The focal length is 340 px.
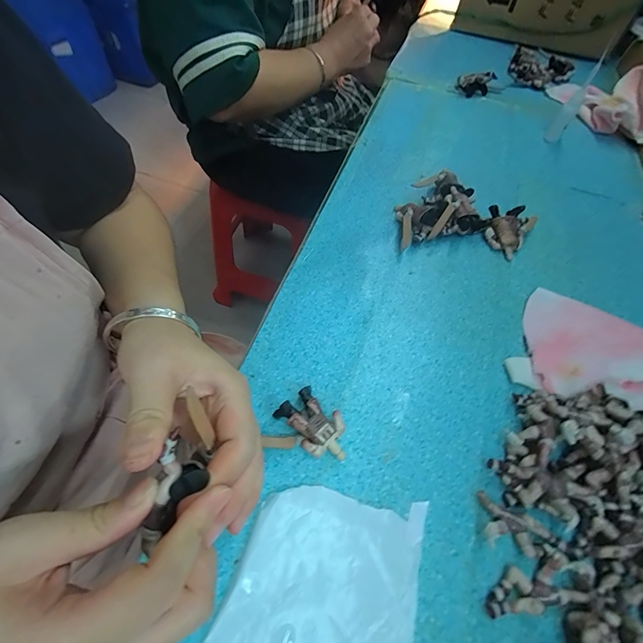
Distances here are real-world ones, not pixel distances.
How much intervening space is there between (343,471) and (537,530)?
13.8 cm

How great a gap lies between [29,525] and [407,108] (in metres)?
0.643

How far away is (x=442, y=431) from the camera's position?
27.9 centimetres

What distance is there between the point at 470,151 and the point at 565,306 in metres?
0.266

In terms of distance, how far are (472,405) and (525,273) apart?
17.7cm

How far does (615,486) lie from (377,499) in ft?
0.529

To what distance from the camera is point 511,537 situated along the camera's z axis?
0.783 ft

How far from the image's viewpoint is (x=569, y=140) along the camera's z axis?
1.691 feet

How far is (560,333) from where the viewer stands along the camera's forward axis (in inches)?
12.84

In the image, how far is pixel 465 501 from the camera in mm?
252

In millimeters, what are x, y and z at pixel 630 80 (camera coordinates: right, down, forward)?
(500, -391, 550)

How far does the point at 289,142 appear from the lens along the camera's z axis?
0.630 m

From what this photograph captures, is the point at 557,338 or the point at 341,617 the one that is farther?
the point at 557,338

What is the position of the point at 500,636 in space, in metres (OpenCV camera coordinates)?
(0.112, 0.197, 0.212)

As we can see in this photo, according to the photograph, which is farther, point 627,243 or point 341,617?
point 627,243

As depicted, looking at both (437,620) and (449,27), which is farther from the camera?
(449,27)

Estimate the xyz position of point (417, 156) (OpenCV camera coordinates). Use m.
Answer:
(0.134, -0.231, 0.474)

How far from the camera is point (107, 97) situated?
63.68 inches

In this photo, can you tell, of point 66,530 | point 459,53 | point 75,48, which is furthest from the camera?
point 75,48

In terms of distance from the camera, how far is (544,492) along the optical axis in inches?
9.37

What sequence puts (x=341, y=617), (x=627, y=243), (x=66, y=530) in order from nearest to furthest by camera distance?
1. (x=66, y=530)
2. (x=341, y=617)
3. (x=627, y=243)

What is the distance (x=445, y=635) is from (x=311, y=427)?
14.9 centimetres

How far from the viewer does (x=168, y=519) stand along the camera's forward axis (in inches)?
6.61
